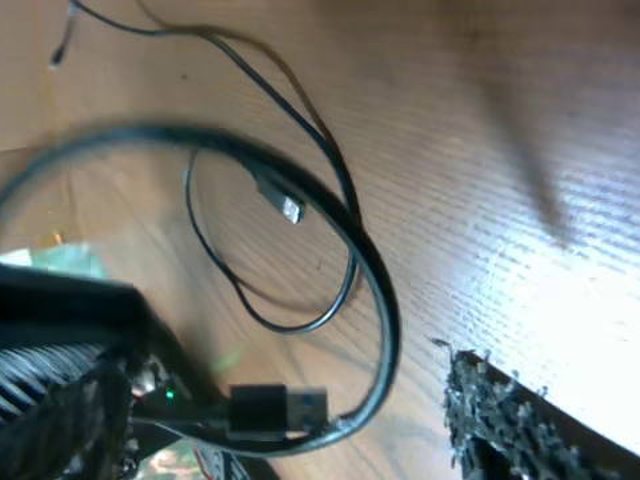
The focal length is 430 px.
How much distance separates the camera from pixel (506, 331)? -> around 0.170 m
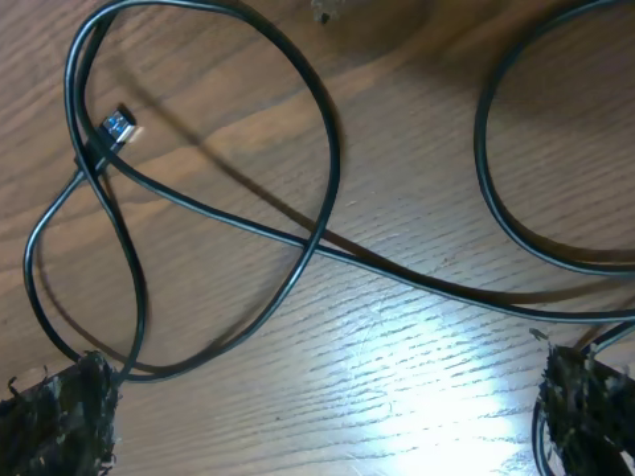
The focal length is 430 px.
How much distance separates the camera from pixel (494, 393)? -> around 0.199 m
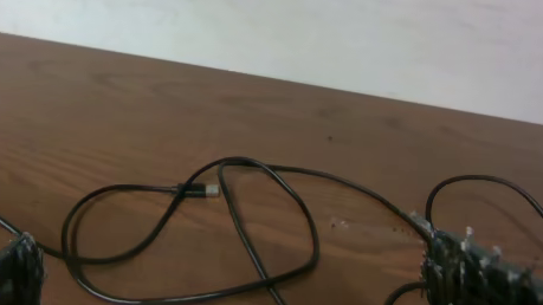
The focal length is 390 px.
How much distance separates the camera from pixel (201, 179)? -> around 0.380 m
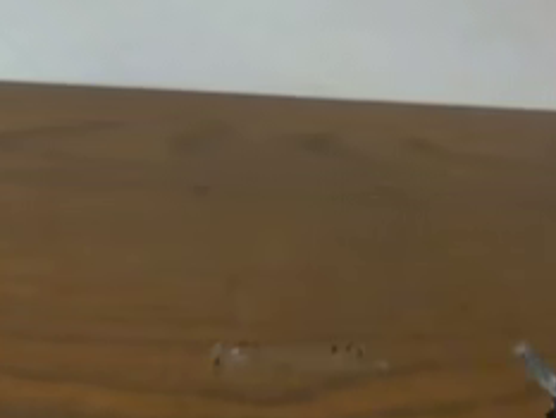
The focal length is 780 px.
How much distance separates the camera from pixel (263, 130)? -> around 0.568 m
